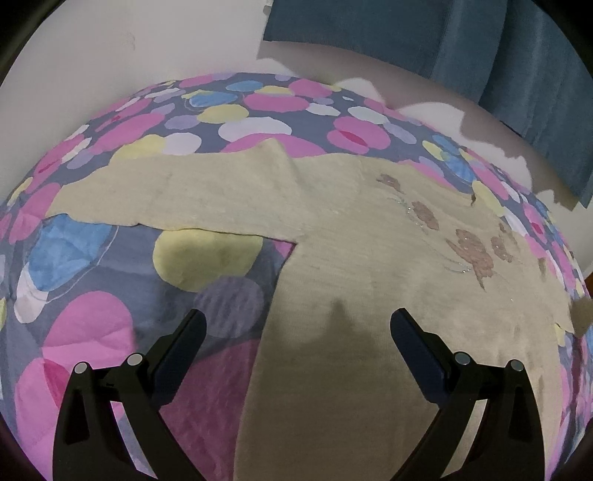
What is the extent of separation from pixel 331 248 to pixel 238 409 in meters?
0.146

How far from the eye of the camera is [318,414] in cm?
10.6

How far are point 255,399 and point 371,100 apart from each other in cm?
74.7

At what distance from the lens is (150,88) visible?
0.517m

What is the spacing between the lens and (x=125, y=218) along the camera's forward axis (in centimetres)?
18.5

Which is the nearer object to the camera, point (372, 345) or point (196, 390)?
point (196, 390)

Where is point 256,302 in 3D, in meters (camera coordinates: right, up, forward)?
(-0.029, -0.041, 0.153)

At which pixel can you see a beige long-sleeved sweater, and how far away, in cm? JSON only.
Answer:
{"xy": [352, 259], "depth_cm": 19.1}

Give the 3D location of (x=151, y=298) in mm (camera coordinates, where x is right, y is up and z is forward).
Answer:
(-109, -41, 140)

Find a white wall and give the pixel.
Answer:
[129, 44]

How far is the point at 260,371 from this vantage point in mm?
119

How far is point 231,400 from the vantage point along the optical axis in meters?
0.105

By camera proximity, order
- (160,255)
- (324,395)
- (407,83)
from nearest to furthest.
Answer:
1. (324,395)
2. (160,255)
3. (407,83)

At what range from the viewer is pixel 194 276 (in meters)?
0.159

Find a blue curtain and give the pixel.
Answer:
[481, 48]

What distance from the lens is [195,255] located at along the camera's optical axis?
17.1 cm

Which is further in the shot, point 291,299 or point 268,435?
point 291,299

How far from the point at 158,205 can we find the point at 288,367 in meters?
0.196

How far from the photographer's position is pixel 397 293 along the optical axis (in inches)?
6.87

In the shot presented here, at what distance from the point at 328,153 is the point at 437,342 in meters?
0.300

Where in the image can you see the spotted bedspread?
(92, 296)
